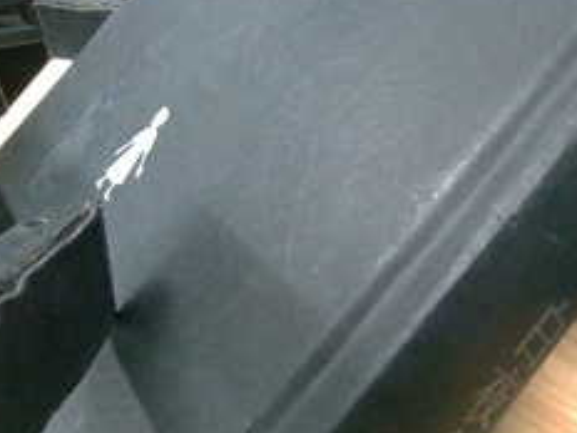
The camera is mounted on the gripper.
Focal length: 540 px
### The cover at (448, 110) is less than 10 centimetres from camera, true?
Yep

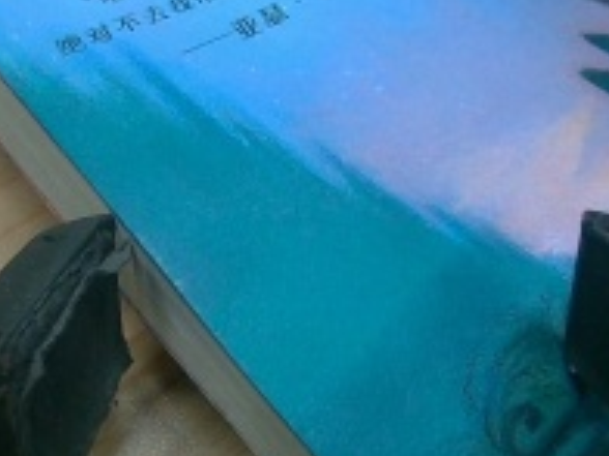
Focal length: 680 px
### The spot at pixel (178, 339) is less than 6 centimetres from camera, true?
Nope

